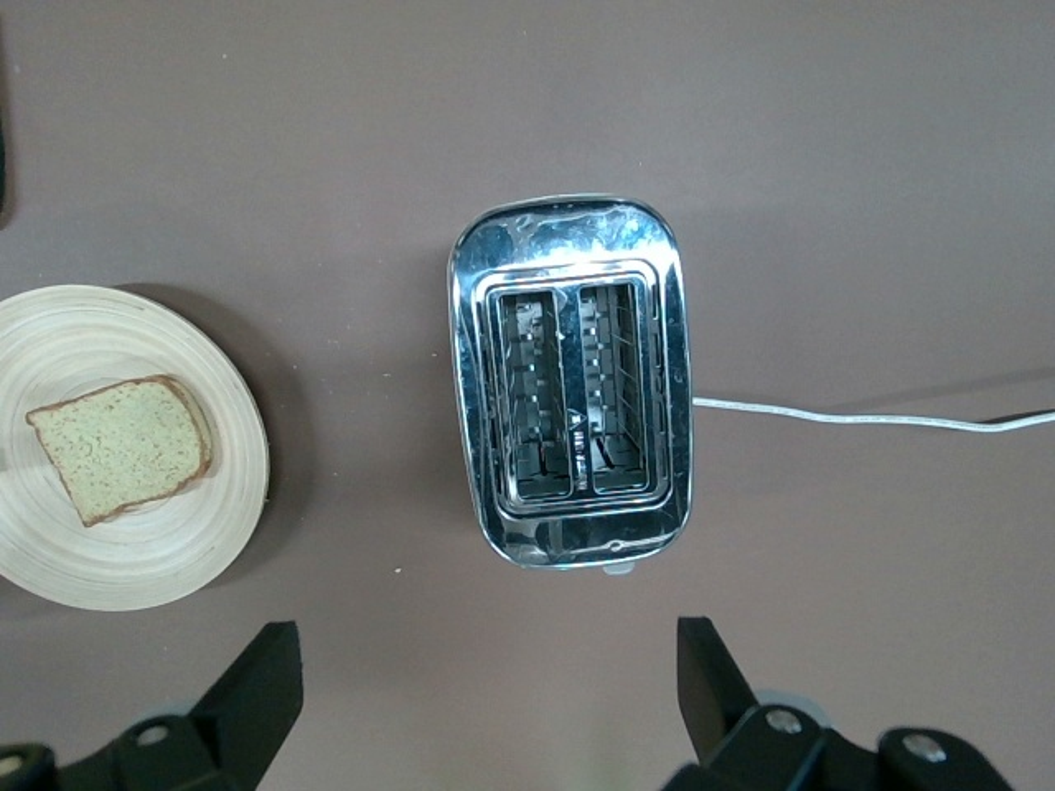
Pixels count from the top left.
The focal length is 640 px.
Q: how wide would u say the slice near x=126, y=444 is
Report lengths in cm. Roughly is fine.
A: 14
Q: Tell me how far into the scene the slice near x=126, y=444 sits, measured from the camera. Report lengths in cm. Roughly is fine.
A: 58
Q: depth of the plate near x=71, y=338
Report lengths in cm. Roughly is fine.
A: 56
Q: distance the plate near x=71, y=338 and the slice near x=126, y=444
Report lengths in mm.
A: 104
